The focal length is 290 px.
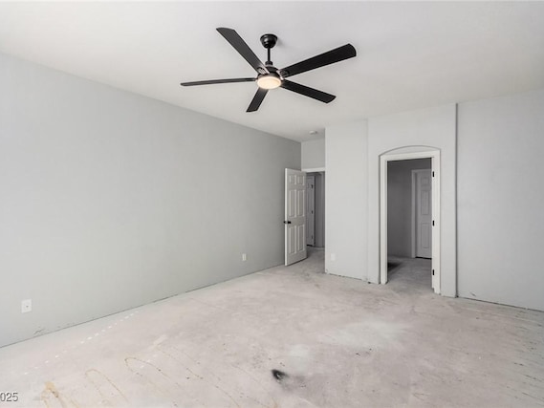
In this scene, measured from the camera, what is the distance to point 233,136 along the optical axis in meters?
4.77

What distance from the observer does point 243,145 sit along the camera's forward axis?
495cm

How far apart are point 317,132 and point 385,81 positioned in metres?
2.27

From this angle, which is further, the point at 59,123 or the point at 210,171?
the point at 210,171

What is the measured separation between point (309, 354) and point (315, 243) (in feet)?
18.7

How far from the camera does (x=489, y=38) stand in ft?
7.50

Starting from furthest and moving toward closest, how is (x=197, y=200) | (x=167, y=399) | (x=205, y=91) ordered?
(x=197, y=200) → (x=205, y=91) → (x=167, y=399)

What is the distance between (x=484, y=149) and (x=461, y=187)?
0.54 meters

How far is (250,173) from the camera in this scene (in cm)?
511

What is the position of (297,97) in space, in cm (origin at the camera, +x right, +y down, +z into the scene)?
(31, -130, 355)

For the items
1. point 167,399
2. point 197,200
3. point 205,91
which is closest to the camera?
point 167,399

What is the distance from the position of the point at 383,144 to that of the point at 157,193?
3338 millimetres

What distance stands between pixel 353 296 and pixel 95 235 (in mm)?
3250

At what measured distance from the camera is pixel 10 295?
8.47 feet

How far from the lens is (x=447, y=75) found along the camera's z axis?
2971mm

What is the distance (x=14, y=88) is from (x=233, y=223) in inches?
122

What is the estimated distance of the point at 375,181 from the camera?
14.8 feet

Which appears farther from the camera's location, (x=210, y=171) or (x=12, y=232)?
(x=210, y=171)

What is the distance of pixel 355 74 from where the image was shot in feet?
9.59

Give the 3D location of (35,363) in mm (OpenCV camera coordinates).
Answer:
(-1876, 1267, 2278)

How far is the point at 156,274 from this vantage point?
3.71 metres

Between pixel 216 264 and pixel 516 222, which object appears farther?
pixel 216 264

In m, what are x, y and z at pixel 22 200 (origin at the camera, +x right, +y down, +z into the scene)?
(-2.29, -0.04, 2.64)
